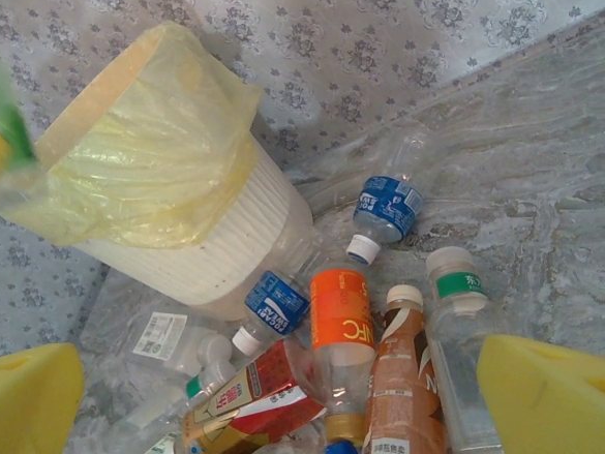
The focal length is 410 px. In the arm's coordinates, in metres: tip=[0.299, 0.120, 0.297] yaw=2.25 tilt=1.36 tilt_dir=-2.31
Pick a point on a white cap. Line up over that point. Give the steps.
White cap: pixel (362, 249)
Going straight down, the gripper lands: below the picture
Offset right in the picture: about -0.060 m
Offset up in the picture: about 0.242 m
Picture right, in the arm's axes = (cos(yaw), sin(yaw)) = (cos(2.25), sin(2.25)) = (-0.628, 0.778)
Picture up, in the arm's axes = (-sin(yaw), cos(yaw)) = (-0.778, -0.628)
Move = offset right * picture right + offset up * picture up = -0.060 * (-0.628, 0.778) + 0.242 * (-0.778, -0.628) = (-0.151, -0.199) m
Goal = tip + move = (0.299, 0.120) + (-0.151, -0.199) = (0.148, -0.079) m
Length of the move = sqrt((-0.151)^2 + (-0.199)^2) = 0.250 m
Lined up already (within 0.02 m)? 0.250 >= 0.02, so no
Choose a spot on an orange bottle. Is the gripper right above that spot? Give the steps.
Orange bottle: pixel (403, 410)
Going straight down, the gripper lands: below the picture
Offset right in the picture: about -0.054 m
Offset up in the picture: about 0.075 m
Picture right, in the arm's axes = (cos(yaw), sin(yaw)) = (cos(2.25), sin(2.25)) = (-0.628, 0.778)
Picture up, in the arm's axes = (-sin(yaw), cos(yaw)) = (-0.778, -0.628)
Move = offset right * picture right + offset up * picture up = -0.054 * (-0.628, 0.778) + 0.075 * (-0.778, -0.628) = (-0.024, -0.089) m
Goal = tip + move = (0.299, 0.120) + (-0.024, -0.089) = (0.275, 0.031) m
Length of the move = sqrt((-0.024)^2 + (-0.089)^2) = 0.092 m
Lined up (within 0.02 m)? 0.092 >= 0.02, so no
